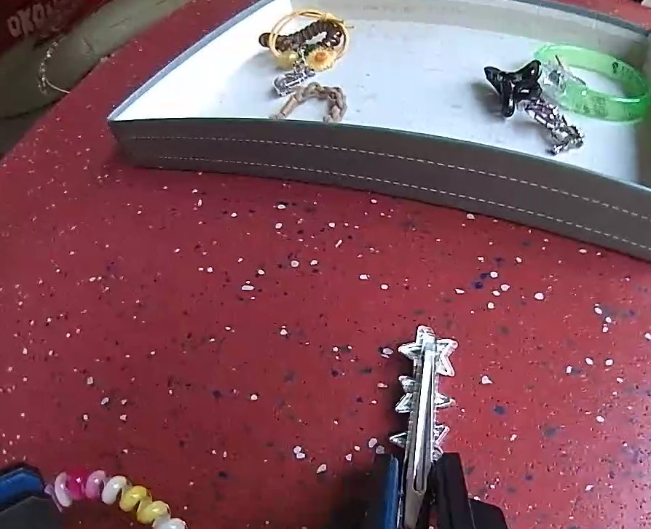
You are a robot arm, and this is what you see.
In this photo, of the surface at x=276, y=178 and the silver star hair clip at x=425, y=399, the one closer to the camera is the silver star hair clip at x=425, y=399.
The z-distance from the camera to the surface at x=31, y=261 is 0.228 m.
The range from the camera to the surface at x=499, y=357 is 0.135 m.
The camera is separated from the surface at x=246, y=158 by 0.208 m.
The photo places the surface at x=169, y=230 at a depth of 0.208 m.
